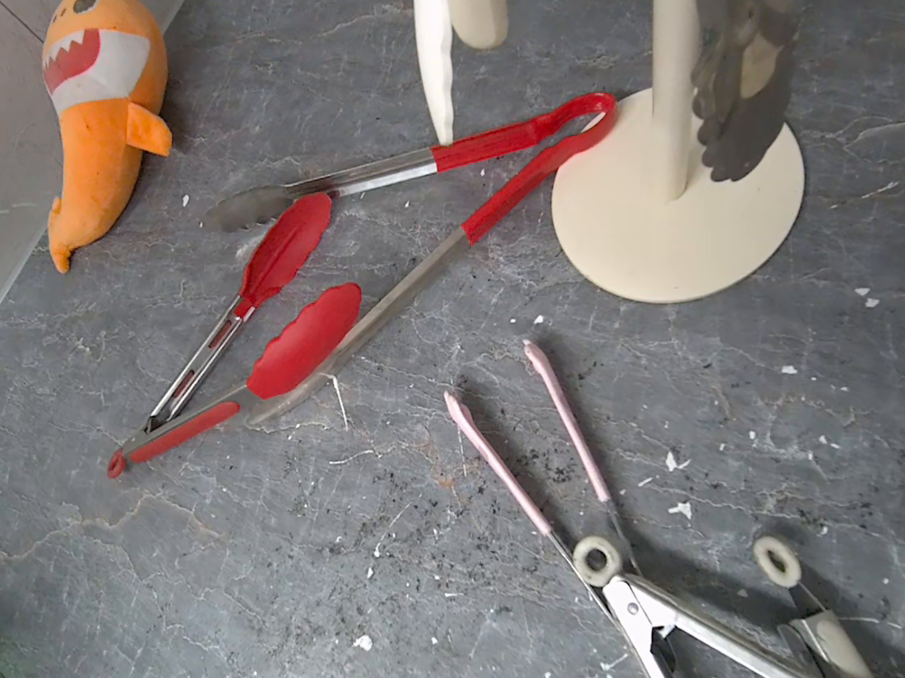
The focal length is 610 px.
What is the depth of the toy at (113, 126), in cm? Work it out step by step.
Physical size ~ 8.3 cm
Edge pixels: (61, 128), (166, 124)
Size in pixels = sqrt((166 - 61)**2 + (128 - 124)**2) = 105 px
Distance = focal length * physical size / size in pixels = 610 * 8.3 / 105 = 48.2 cm
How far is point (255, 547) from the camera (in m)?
0.41
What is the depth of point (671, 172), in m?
0.34
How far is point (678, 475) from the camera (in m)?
0.33
